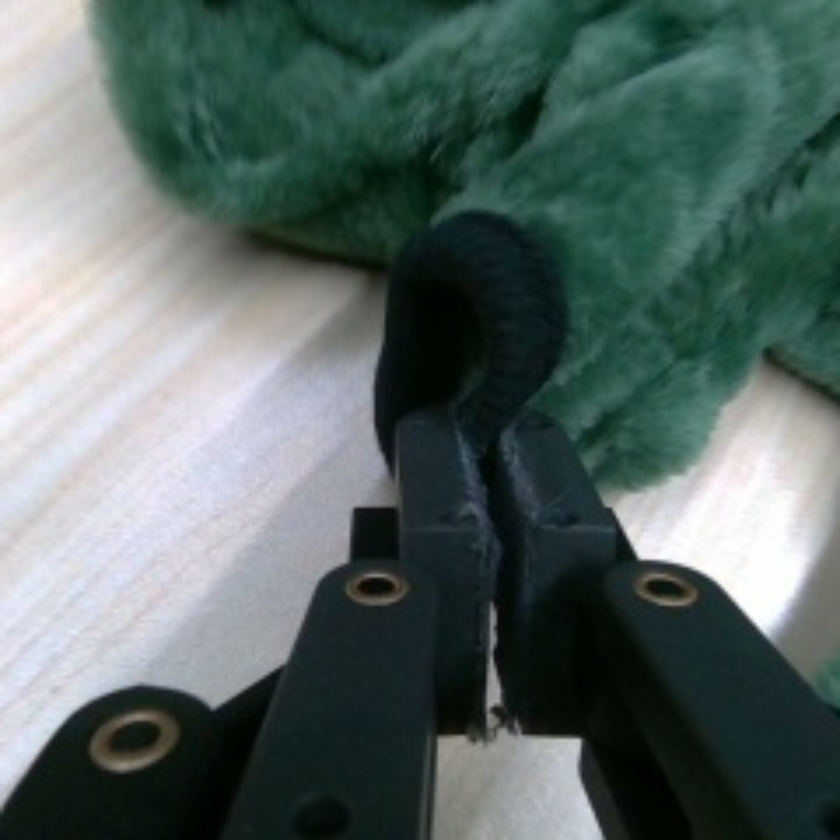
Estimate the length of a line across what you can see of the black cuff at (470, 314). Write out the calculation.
True span ≈ 2.8 cm
Edge pixels: (470, 211), (470, 449)
Span in pixels = 449 - 211 = 238 px
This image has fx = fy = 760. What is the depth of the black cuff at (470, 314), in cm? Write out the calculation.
Depth = focal length × true span / span in pixels = 760 × 2.8 / 238 = 8.9 cm
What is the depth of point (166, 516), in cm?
12.1
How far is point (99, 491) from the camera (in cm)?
12.2
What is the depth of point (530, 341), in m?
0.085
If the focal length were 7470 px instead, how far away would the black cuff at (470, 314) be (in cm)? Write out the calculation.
Depth = focal length × true span / span in pixels = 7470 × 2.8 / 238 = 87.9 cm
